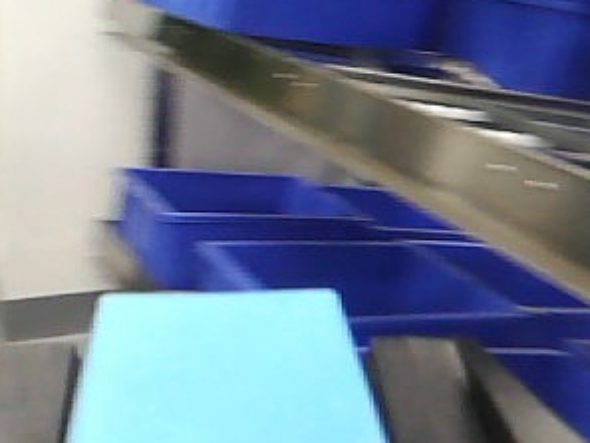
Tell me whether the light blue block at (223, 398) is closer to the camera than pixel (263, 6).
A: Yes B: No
A: Yes
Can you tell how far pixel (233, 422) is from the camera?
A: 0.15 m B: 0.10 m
B: 0.10 m
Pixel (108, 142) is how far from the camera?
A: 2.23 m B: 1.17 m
A: 2.23 m
